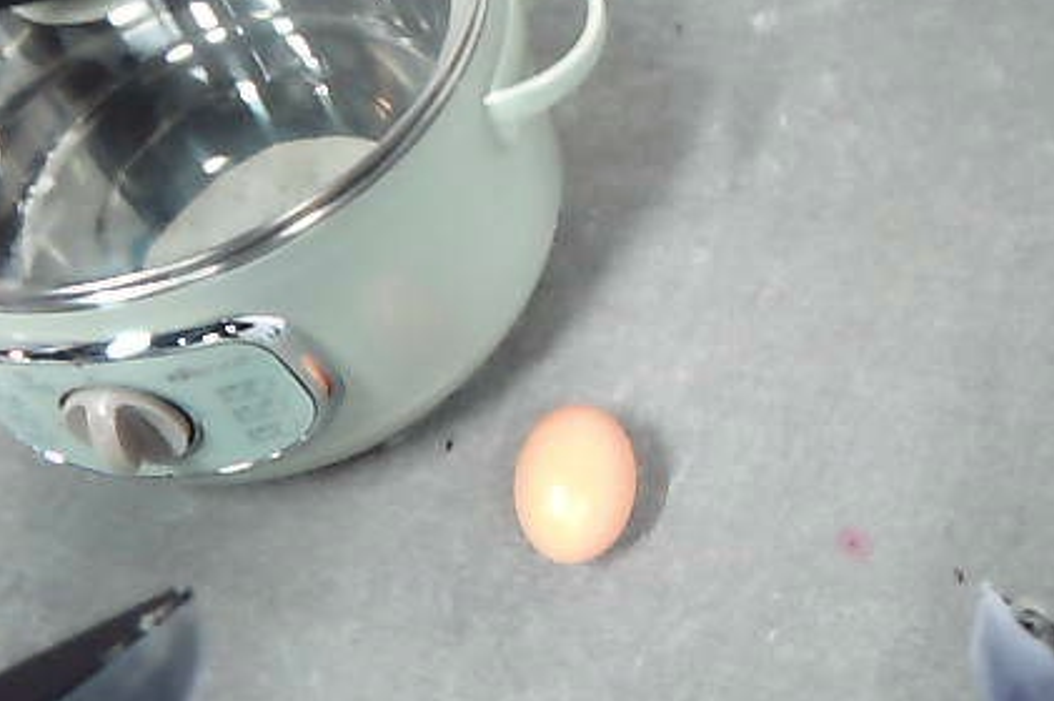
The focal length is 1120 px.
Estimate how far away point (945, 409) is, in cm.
41.8
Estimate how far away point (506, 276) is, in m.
0.415
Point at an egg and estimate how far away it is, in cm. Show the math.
Location: (579, 461)
Opposite edges: (575, 406), (575, 562)
Span in pixels = 562 - 406 = 156 px
Real span ~ 5.5 cm
Distance from the camera = focal length * real span / span in pixels = 1120 * 5.5 / 156 = 39.5 cm
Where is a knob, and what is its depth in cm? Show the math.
Location: (133, 429)
Opposite edges: (90, 386), (168, 464)
Span in pixels = sqrt((168 - 90)**2 + (464 - 386)**2) = 110 px
Real span ~ 3.6 cm
Distance from the camera = focal length * real span / span in pixels = 1120 * 3.6 / 110 = 36.7 cm
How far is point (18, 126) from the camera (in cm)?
44.5
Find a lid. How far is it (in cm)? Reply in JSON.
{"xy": [111, 143], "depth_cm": 47.3}
